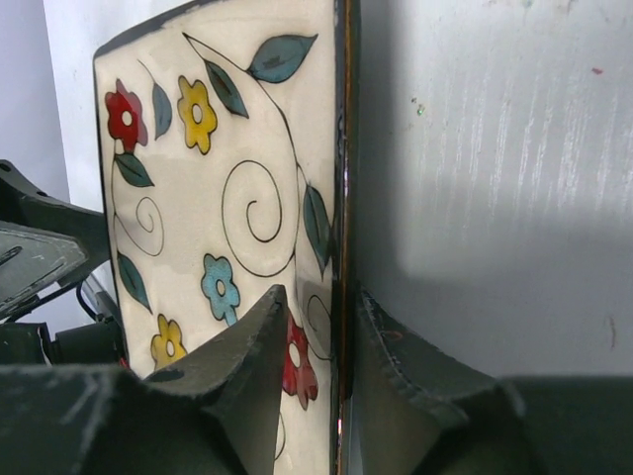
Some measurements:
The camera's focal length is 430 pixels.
quick check: the surface at (395, 186) or the surface at (530, 183) closer to cam? Answer in a sentence.
Answer: The nearer one is the surface at (530, 183).
For this image, determine the depth of the surface at (395, 157). Measure in m. Roughly is fine. Answer in a sentence.
Answer: The surface at (395, 157) sits about 0.13 m away.
Estimate the distance between the camera and the surface at (153, 158). Measure in m. Roughly is fine. Tell me briefly.
Answer: Looks like 0.22 m.
Please compare the surface at (288, 246) and the surface at (129, 112) and say which is nearer to the camera. Answer in a sentence.
Answer: That's the surface at (288, 246).
distance camera the surface at (426, 92)
Measure in m. Roughly is fine. Tell me briefly.
Answer: Roughly 0.12 m.
Find the real distance, not the image one, between the surface at (395, 186) and the surface at (153, 158). Measure in m. Roughly is fine. Tell me briefly.
Answer: 0.15 m
